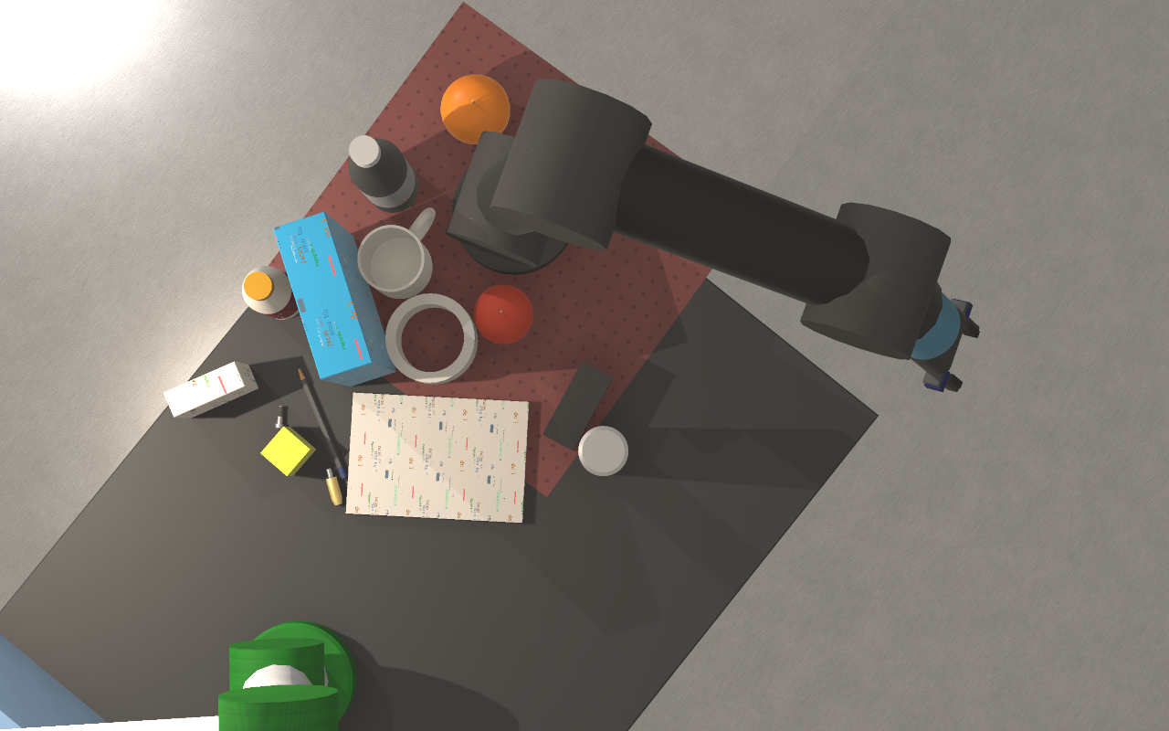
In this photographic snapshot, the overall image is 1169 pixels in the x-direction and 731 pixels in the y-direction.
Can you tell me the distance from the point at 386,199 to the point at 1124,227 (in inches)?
60.10

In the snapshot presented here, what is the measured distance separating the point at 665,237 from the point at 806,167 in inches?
56.83

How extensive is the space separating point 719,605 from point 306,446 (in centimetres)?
49.7

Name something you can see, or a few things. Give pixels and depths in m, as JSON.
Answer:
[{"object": "cube", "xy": [288, 450], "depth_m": 1.806}, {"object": "plug", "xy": [333, 488], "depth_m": 1.831}]

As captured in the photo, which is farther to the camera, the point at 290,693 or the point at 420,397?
the point at 420,397

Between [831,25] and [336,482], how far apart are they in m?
1.395

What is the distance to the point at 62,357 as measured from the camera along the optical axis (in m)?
2.780

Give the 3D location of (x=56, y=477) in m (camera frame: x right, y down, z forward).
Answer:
(-0.903, 0.191, 2.769)

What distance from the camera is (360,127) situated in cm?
279.5

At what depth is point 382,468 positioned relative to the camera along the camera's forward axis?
1833 mm

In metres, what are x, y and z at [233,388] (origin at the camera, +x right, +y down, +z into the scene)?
(-0.385, 0.026, 1.777)

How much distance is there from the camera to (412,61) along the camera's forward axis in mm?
2800

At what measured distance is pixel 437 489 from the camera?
72.10 inches

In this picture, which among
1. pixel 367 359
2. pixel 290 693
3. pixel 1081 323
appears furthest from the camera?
pixel 1081 323

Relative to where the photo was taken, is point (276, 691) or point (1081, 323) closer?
point (276, 691)

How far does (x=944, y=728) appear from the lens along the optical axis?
8.973 ft

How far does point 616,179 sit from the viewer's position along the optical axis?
135.4 cm

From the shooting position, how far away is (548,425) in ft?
5.908
